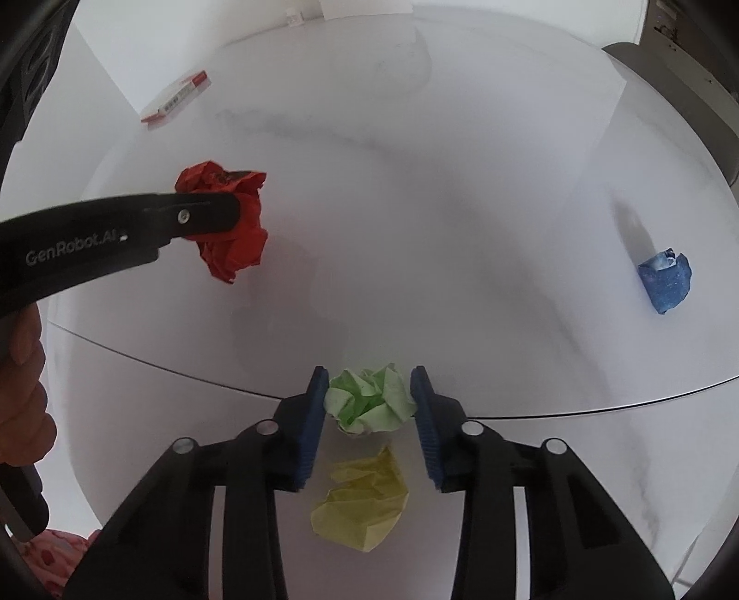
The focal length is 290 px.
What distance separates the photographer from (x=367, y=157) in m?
0.188

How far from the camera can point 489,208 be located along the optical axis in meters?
0.160

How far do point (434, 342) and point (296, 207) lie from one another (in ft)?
0.410

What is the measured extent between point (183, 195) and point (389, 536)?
180mm

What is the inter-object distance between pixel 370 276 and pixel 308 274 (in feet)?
0.119

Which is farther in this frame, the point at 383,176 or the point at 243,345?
the point at 383,176

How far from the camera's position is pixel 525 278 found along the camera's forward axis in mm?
142

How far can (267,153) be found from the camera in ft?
0.686

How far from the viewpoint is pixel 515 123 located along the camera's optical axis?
0.185 m

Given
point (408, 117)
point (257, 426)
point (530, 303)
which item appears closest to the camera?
point (257, 426)

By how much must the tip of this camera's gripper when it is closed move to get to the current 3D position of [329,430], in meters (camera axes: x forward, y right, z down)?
(0.002, -0.021, 0.027)

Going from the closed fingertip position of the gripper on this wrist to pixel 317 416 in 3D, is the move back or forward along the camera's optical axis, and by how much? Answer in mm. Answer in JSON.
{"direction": "back", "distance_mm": 34}

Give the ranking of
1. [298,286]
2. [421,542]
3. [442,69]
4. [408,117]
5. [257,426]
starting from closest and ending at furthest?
[257,426]
[421,542]
[298,286]
[408,117]
[442,69]

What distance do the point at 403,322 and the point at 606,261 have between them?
142 mm

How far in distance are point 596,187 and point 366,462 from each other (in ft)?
0.797

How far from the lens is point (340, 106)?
0.720 ft

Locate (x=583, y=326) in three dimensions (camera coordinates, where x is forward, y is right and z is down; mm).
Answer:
(127, 121, 12)

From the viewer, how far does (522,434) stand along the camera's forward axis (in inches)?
4.57

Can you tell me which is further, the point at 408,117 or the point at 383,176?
the point at 408,117

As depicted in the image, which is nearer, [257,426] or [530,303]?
[257,426]

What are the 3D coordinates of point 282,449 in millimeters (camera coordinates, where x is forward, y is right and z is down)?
(73, -25, 42)

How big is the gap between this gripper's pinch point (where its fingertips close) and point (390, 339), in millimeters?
25

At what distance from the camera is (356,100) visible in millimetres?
220

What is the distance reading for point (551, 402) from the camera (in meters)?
0.119

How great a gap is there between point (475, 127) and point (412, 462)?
239 millimetres

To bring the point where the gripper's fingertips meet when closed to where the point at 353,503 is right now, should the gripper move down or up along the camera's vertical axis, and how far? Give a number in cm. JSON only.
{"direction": "down", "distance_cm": 4.8}

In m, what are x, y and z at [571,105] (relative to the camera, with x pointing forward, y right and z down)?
(0.192, 0.222, -0.218)
